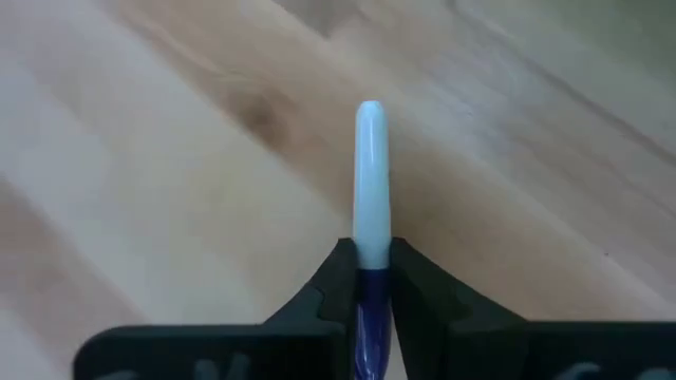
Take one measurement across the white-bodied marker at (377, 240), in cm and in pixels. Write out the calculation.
Physical span ~ 1.1 cm
Edge pixels: (353, 240), (391, 240)
Span in the image = 391 - 353 = 38 px
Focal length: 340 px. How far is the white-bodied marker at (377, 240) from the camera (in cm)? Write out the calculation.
Depth = focal length * physical span / span in the image = 340 * 1.1 / 38 = 9.8 cm
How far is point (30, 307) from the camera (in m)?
0.152
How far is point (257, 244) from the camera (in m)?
0.128
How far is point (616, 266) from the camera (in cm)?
10.4
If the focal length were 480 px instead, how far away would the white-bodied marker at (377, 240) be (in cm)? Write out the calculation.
Depth = focal length * physical span / span in the image = 480 * 1.1 / 38 = 13.9 cm
